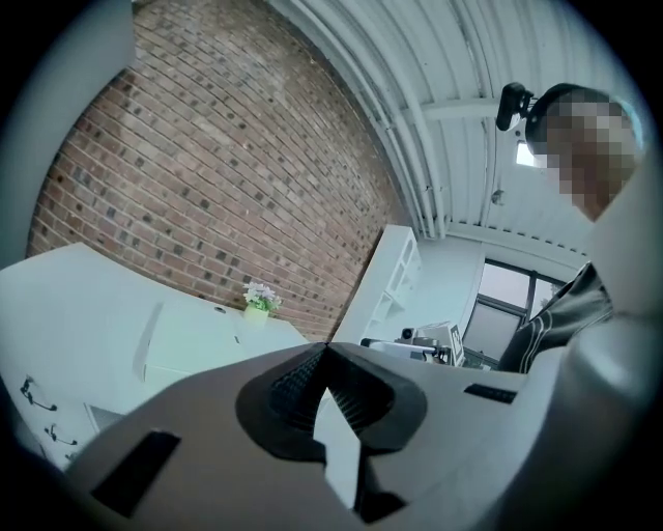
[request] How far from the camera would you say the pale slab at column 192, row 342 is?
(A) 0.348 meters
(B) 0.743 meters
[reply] (A) 0.348 meters
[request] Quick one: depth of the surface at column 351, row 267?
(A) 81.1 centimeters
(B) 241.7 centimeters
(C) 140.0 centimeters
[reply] (C) 140.0 centimeters
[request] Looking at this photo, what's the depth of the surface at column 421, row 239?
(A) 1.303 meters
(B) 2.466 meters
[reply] (B) 2.466 meters
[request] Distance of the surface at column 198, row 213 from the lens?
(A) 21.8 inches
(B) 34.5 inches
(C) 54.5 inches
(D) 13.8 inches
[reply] (A) 21.8 inches
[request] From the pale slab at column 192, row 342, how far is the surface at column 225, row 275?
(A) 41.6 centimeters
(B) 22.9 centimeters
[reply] (A) 41.6 centimeters
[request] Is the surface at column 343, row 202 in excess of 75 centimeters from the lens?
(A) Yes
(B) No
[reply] (A) Yes
